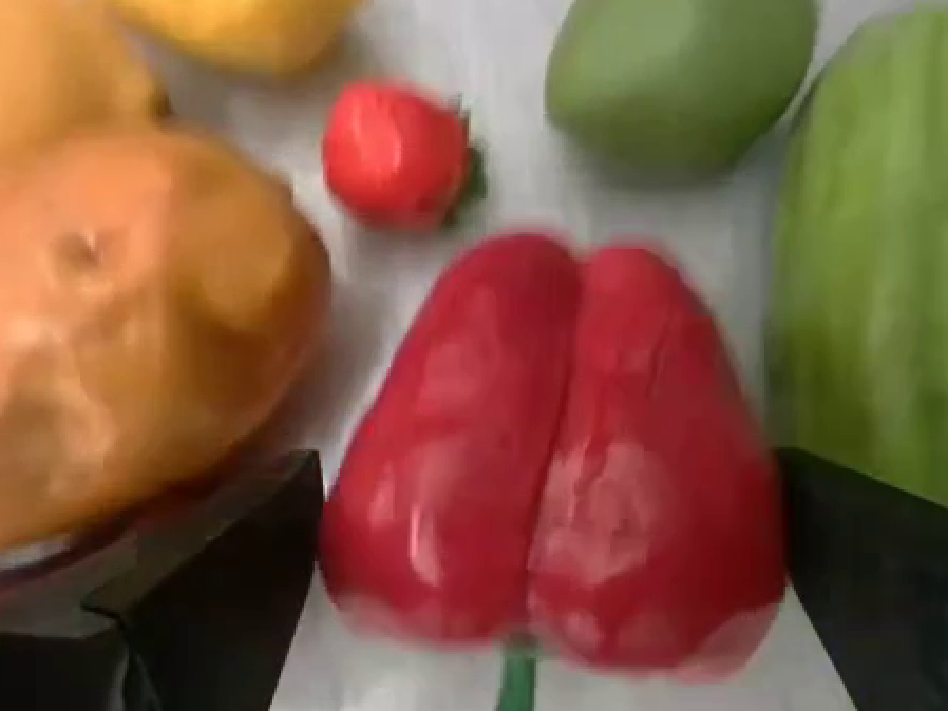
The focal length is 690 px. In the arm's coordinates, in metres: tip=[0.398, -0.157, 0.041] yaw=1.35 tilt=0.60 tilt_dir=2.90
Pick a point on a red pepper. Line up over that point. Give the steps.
Red pepper: pixel (562, 465)
Going straight down, the gripper lands at: (545, 484)
Error right in the picture ≈ 0.000 m
Error up in the picture ≈ 0.001 m
Picture right, in the arm's axes = (cos(yaw), sin(yaw)) = (cos(1.35), sin(1.35)) = (0.219, 0.976)
Picture up, in the arm's axes = (-sin(yaw), cos(yaw)) = (-0.976, 0.219)
Move = error right × picture right + error up × picture up = 0.000 × (0.219, 0.976) + 0.001 × (-0.976, 0.219) = (-0.001, 0.000) m
New position = tip + move = (0.398, -0.157) + (-0.001, 0.000) = (0.397, -0.157) m
Length of the move = √((-0.001)² + 0.000²) = 0.001 m
Lined up before the move (within 0.02 m)? 0.001 < 0.02, so yes
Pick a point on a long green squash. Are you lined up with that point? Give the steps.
Long green squash: pixel (908, 254)
Going straight down, the gripper lands at: (545, 484)
Error right in the picture ≈ 0.062 m
Error up in the picture ≈ 0.039 m
Picture right, in the arm's axes = (cos(yaw), sin(yaw)) = (cos(1.35), sin(1.35)) = (0.219, 0.976)
Picture up, in the arm's axes = (-sin(yaw), cos(yaw)) = (-0.976, 0.219)
Move = error right × picture right + error up × picture up = 0.062 × (0.219, 0.976) + 0.039 × (-0.976, 0.219) = (-0.024, 0.069) m
New position = tip + move = (0.398, -0.157) + (-0.024, 0.069) = (0.374, -0.088) m
Length of the move = √((-0.024)² + 0.069²) = 0.073 m
Lined up (within 0.02 m)? 0.073 ≥ 0.02, so no
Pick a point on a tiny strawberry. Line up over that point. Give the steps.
Tiny strawberry: pixel (397, 152)
Going straight down, the gripper lands at: (545, 484)
Error right in the picture ≈ -0.026 m
Error up in the picture ≈ 0.066 m
Picture right, in the arm's axes = (cos(yaw), sin(yaw)) = (cos(1.35), sin(1.35)) = (0.219, 0.976)
Picture up, in the arm's axes = (-sin(yaw), cos(yaw)) = (-0.976, 0.219)
Move = error right × picture right + error up × picture up = -0.026 × (0.219, 0.976) + 0.066 × (-0.976, 0.219) = (-0.070, -0.011) m
New position = tip + move = (0.398, -0.157) + (-0.070, -0.011) = (0.328, -0.168) m
Length of the move = √((-0.070)² + (-0.011)²) = 0.071 m
Lined up before the move (within 0.02 m)? 0.071 ≥ 0.02, so no
